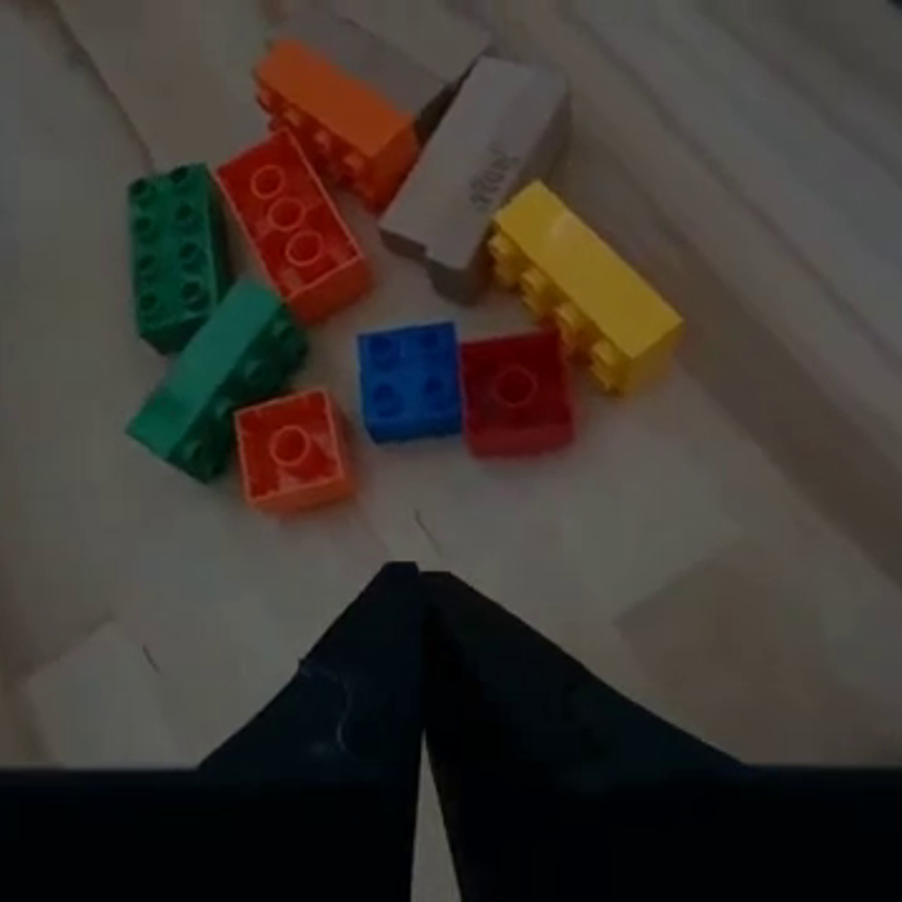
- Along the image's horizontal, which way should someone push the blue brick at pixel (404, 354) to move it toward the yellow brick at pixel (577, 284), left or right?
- right
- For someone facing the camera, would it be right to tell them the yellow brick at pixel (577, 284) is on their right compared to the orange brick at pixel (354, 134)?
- no
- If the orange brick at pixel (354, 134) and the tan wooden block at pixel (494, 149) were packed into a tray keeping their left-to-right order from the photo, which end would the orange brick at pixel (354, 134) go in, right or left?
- left
